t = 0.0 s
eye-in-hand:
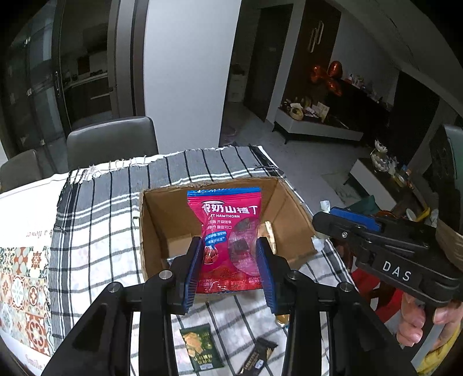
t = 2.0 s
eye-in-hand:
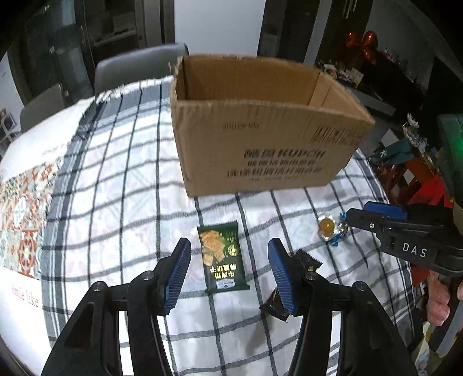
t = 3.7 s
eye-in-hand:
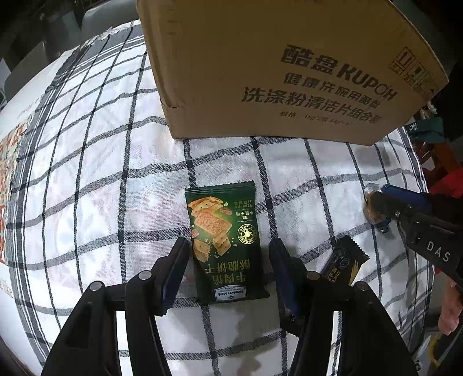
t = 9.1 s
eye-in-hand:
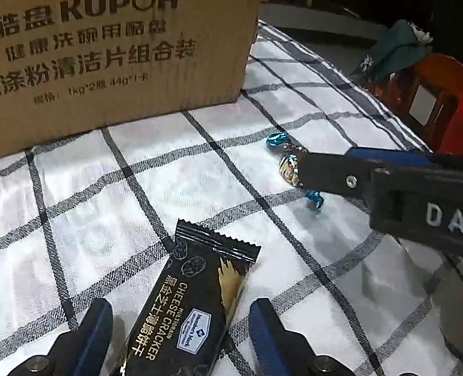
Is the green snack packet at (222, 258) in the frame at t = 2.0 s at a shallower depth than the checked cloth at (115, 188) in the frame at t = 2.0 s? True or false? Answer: True
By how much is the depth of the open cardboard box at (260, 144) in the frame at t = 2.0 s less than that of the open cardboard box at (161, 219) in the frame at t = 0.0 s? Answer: 12.4cm
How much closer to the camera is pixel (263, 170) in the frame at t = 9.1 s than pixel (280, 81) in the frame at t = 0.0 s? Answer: 185.4cm
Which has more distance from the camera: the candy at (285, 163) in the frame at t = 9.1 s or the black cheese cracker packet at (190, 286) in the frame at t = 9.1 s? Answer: The candy
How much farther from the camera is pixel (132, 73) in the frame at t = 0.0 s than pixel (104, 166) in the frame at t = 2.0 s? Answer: 57.1cm
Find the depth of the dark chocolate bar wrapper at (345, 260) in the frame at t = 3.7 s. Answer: 11.9cm
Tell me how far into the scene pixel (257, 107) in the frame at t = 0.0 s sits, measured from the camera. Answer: 277.9cm
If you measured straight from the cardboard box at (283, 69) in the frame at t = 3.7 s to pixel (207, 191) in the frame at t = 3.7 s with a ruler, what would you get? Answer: 9.8cm
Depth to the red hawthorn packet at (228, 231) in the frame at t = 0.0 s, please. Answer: 12.1cm
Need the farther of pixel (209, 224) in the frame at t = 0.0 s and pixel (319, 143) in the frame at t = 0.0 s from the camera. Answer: Pixel (319, 143) in the frame at t = 0.0 s
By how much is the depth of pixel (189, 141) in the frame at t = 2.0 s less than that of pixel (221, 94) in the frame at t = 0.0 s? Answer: 101.4cm
